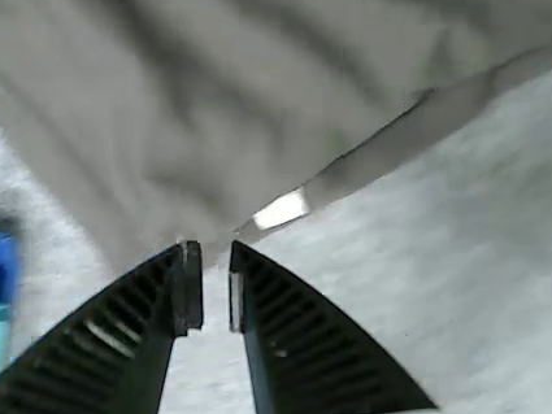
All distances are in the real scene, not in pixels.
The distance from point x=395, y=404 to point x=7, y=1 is 18.4 cm.
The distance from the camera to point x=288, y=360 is 9.6 cm.
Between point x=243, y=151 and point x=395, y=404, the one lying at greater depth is point x=243, y=151.
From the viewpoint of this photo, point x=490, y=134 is 22.6 cm away.
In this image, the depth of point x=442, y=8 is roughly 20.5 cm.
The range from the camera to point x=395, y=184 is 23.2 cm.
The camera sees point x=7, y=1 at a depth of 19.6 cm.
